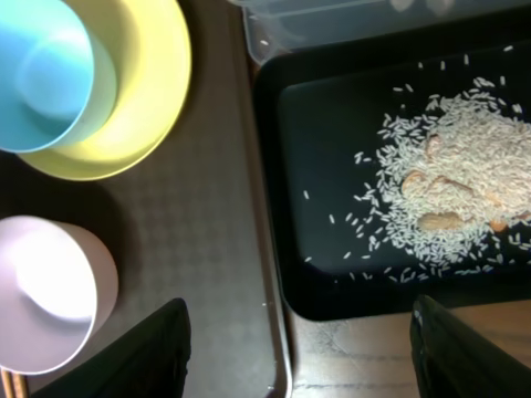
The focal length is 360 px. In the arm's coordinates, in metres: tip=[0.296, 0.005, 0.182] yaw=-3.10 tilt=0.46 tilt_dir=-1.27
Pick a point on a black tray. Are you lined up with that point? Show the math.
Black tray: pixel (324, 95)
Spot straight below the gripper: (325, 246)
Offset right in the picture: about 0.000 m
Offset up in the picture: about 0.118 m
Picture right, in the arm's axes = (cos(yaw), sin(yaw)) = (cos(-3.10), sin(-3.10)) = (-0.999, -0.042)
Picture up, in the arm's axes = (-sin(yaw), cos(yaw)) = (0.042, -0.999)
Move = offset right * picture right + offset up * picture up = 0.000 * (-0.999, -0.042) + 0.118 * (0.042, -0.999) = (0.005, -0.118) m
Goal = tip + move = (0.296, 0.005) + (0.005, -0.118) = (0.301, -0.113) m
Distance to move = sqrt(0.005^2 + (-0.118)^2) = 0.118 m
Lined up (within 0.02 m)? 0.118 >= 0.02, so no
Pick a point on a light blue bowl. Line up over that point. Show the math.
Light blue bowl: pixel (32, 70)
Spot straight below the gripper: (325, 246)
Offset right in the picture: about -0.250 m
Offset up in the picture: about 0.148 m
Picture right, in the arm's axes = (cos(yaw), sin(yaw)) = (cos(-3.10), sin(-3.10)) = (-0.999, -0.042)
Picture up, in the arm's axes = (-sin(yaw), cos(yaw)) = (0.042, -0.999)
Move = offset right * picture right + offset up * picture up = -0.250 * (-0.999, -0.042) + 0.148 * (0.042, -0.999) = (0.256, -0.137) m
Goal = tip + move = (0.296, 0.005) + (0.256, -0.137) = (0.552, -0.132) m
Distance to move = sqrt(0.256^2 + (-0.137)^2) = 0.290 m
Lined up before moving (within 0.02 m)? 0.290 >= 0.02, so no
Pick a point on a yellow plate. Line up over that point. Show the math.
Yellow plate: pixel (139, 28)
Spot straight below the gripper: (325, 246)
Offset right in the picture: about -0.153 m
Offset up in the picture: about 0.179 m
Picture right, in the arm's axes = (cos(yaw), sin(yaw)) = (cos(-3.10), sin(-3.10)) = (-0.999, -0.042)
Picture up, in the arm's axes = (-sin(yaw), cos(yaw)) = (0.042, -0.999)
Move = offset right * picture right + offset up * picture up = -0.153 * (-0.999, -0.042) + 0.179 * (0.042, -0.999) = (0.160, -0.172) m
Goal = tip + move = (0.296, 0.005) + (0.160, -0.172) = (0.456, -0.167) m
Distance to move = sqrt(0.160^2 + (-0.172)^2) = 0.235 m
Lined up before moving (within 0.02 m)? 0.235 >= 0.02, so no
